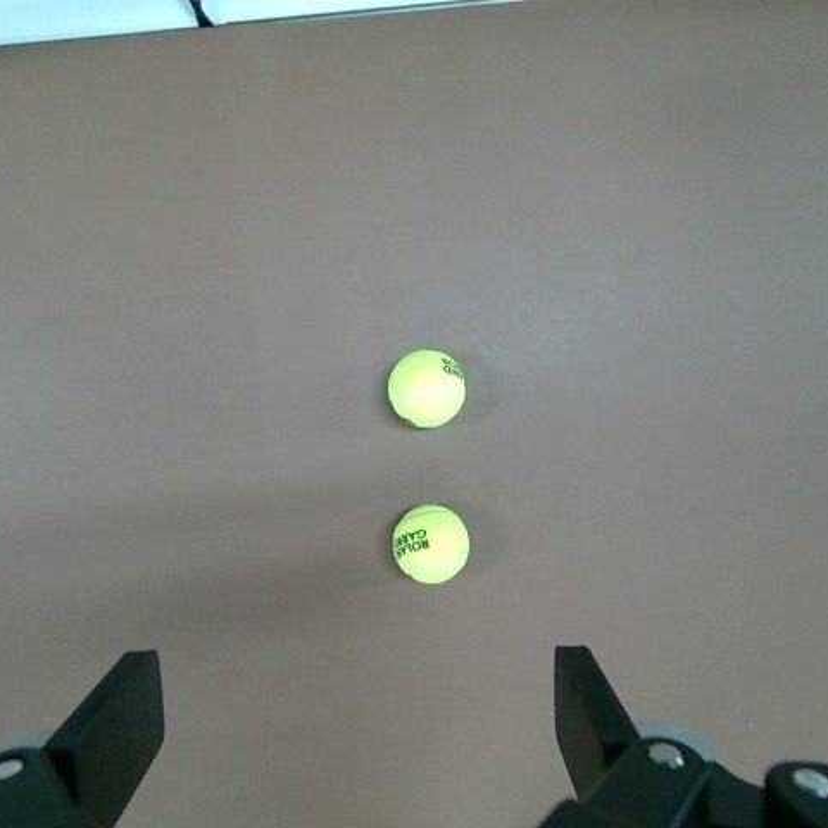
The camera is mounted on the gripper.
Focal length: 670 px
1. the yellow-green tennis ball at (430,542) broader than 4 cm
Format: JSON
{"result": true}
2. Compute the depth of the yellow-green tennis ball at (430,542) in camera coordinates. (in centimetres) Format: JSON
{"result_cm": 56.4}
